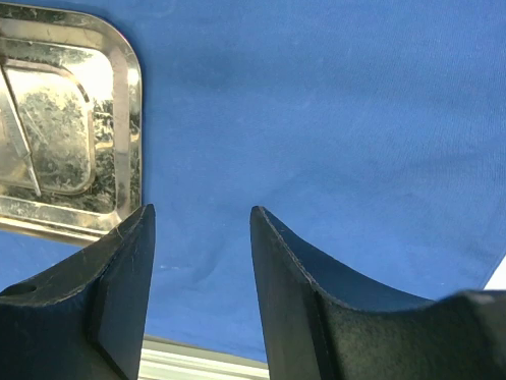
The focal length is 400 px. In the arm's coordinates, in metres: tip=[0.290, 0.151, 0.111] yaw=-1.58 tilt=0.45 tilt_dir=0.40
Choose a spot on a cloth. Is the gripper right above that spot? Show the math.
Cloth: pixel (330, 58)
Going straight down, the gripper lands at: (234, 126)
Error right in the picture: about 0.049 m
Error up in the picture: about 0.040 m
Picture right, in the arm's axes = (cos(yaw), sin(yaw)) = (cos(-1.58), sin(-1.58)) = (-0.009, -1.000)
Picture up, in the arm's axes = (-sin(yaw), cos(yaw)) = (1.000, -0.009)
Move = error right * picture right + error up * picture up = 0.049 * (-0.009, -1.000) + 0.040 * (1.000, -0.009) = (0.040, -0.049) m
Target = tip + move = (0.290, 0.151) + (0.040, -0.049) = (0.330, 0.102) m
Length of the move = sqrt(0.040^2 + (-0.049)^2) = 0.063 m
Lined up (within 0.02 m)? 0.063 >= 0.02, so no
